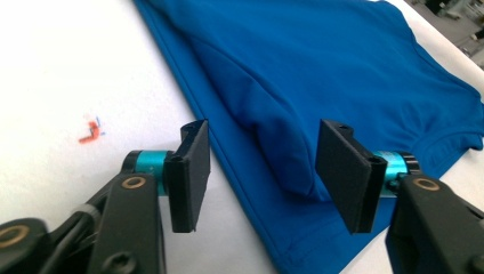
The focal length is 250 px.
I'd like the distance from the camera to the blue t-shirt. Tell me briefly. Looks like 6.5 inches.
